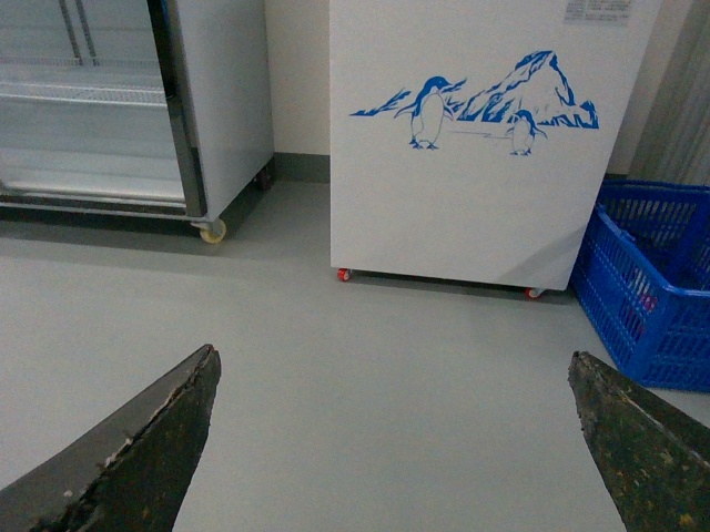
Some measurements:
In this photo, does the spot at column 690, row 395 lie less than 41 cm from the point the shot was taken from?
no

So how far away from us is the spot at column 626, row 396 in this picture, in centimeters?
8.2 cm

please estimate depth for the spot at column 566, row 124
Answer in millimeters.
741 mm

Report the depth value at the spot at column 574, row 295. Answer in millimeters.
979 mm

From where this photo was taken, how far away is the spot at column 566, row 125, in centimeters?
74.1 cm

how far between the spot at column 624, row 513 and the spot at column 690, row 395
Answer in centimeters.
81.2 cm

